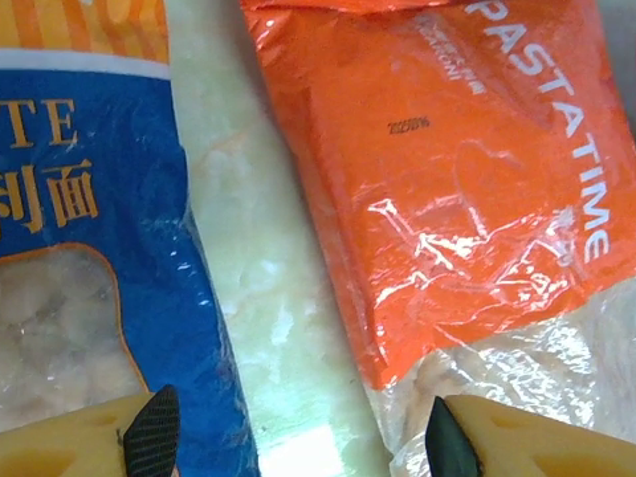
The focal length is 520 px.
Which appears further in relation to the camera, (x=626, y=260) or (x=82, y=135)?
(x=626, y=260)

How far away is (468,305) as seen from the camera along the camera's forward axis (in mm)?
204

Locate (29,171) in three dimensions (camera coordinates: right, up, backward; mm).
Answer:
(-70, 16, -122)

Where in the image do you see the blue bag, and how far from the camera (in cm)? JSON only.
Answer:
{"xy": [7, 239], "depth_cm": 12.0}

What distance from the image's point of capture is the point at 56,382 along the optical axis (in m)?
0.135

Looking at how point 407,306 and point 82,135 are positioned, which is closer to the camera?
point 82,135

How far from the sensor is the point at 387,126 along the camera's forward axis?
0.185m

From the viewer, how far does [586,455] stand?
0.070 meters

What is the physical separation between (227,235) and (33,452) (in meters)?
0.132

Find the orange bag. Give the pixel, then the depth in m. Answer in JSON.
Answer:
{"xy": [457, 172], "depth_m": 0.193}

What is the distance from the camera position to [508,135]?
0.199 meters

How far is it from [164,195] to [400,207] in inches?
3.22

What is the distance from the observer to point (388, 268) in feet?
0.621

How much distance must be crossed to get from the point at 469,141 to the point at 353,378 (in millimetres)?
107

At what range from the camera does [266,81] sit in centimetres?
19.0

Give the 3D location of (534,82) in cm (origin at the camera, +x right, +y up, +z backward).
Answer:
(8.8, 6.3, -21.2)

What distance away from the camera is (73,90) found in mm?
131

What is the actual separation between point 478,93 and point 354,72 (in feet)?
0.166

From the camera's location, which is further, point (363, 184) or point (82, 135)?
point (363, 184)
